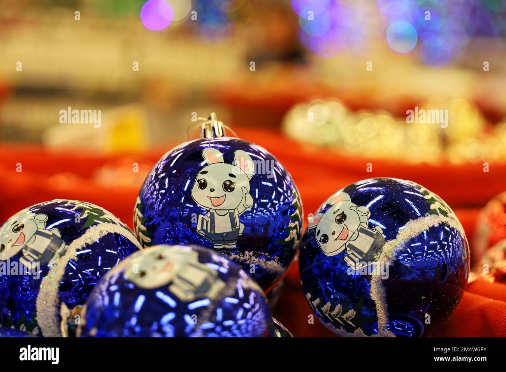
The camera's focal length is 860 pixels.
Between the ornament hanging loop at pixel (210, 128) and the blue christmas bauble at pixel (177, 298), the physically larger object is the blue christmas bauble.
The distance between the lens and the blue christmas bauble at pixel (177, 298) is 0.342 m.
